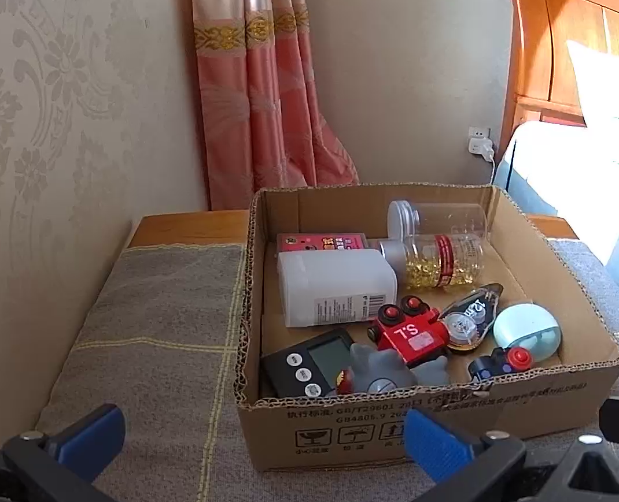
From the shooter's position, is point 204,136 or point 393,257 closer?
point 393,257

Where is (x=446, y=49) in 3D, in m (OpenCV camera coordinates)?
(0.468, -0.685, 1.289)

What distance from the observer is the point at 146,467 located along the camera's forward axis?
0.243 meters

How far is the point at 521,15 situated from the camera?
107.6 cm

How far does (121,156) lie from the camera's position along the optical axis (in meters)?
0.477

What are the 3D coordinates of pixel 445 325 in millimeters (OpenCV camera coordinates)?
(103, 54, 311)

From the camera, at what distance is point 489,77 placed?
1.339 meters

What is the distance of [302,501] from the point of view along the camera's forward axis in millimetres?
230

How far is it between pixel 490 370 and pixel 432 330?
5.0 centimetres

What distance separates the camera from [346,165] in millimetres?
1283

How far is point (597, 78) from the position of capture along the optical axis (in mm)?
1100

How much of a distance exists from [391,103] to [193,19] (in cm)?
81.9

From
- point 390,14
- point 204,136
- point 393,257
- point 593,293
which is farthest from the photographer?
point 390,14

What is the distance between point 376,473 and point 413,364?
7.6 cm

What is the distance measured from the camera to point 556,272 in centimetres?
31.3

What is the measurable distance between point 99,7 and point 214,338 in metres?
0.385

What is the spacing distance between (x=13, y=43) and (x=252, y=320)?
28.1cm

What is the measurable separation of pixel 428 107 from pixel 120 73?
117.4 cm

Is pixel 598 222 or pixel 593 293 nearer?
pixel 593 293

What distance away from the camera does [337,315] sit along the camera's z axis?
0.310 meters

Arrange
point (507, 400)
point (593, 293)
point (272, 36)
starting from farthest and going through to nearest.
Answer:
point (272, 36)
point (593, 293)
point (507, 400)

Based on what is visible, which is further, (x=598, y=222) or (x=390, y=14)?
(x=390, y=14)

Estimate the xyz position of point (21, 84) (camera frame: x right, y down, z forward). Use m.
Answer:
(-0.217, -0.140, 0.264)
